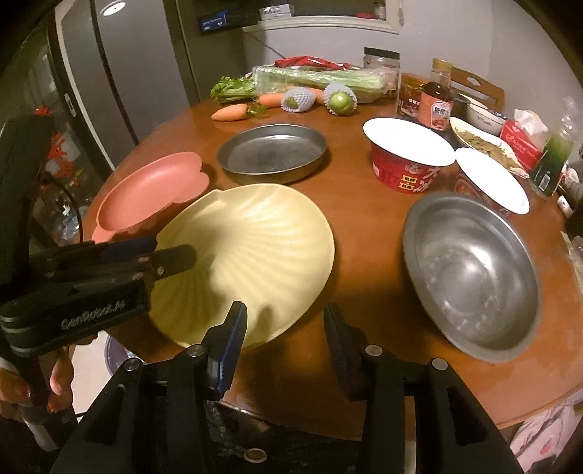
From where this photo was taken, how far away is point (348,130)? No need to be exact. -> Approx. 317mm.
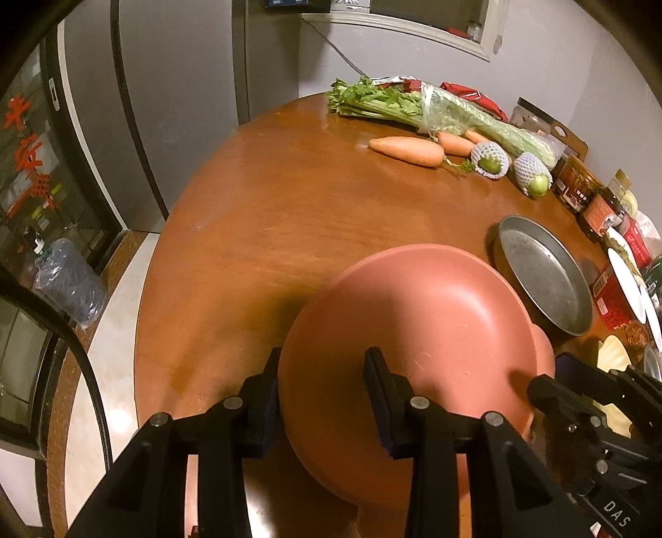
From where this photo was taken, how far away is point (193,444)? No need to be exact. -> Approx. 64mm.
